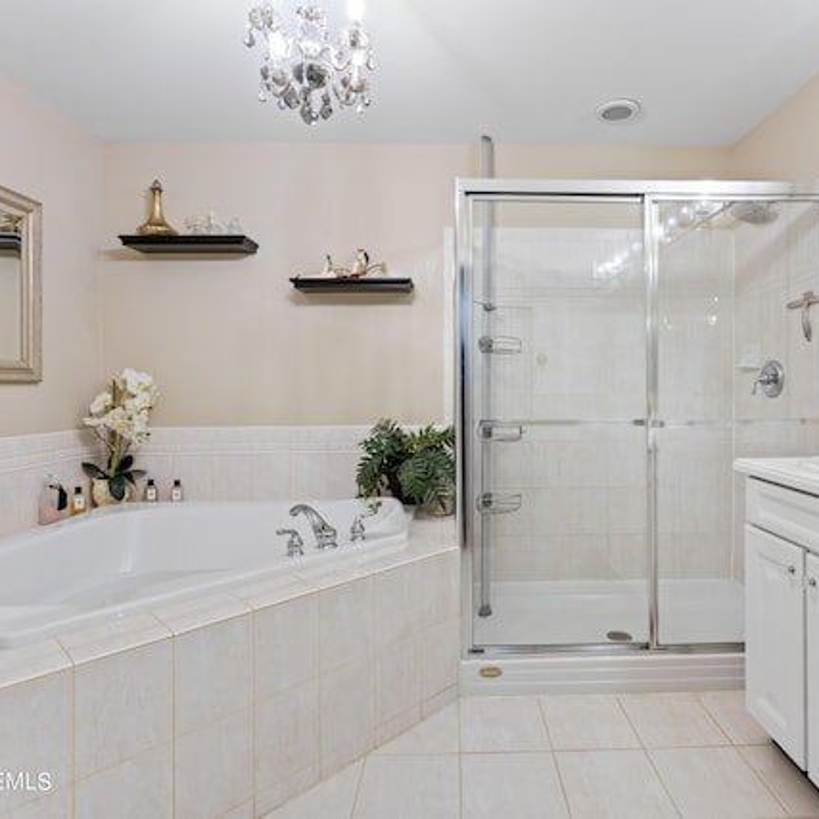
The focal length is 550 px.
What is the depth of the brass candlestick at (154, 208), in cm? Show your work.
Edges: (156, 179), (156, 236)
True size ≈ 27.2 cm
Apparent size = 236 − 179 = 57 px
Depth = focal length × true size ÷ apparent size = 550 × 27.2 ÷ 57 = 262.5 cm
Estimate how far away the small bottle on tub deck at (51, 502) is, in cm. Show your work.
Edges: (49, 475), (49, 524)
True size ≈ 20.4 cm
Apparent size = 524 − 475 = 49 px
Depth = focal length × true size ÷ apparent size = 550 × 20.4 ÷ 49 = 229.0 cm
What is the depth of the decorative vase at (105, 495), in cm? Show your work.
Edges: (89, 492), (136, 492)
True size ≈ 21.4 cm
Apparent size = 136 − 89 = 47 px
Depth = focal length × true size ÷ apparent size = 550 × 21.4 ÷ 47 = 250.4 cm
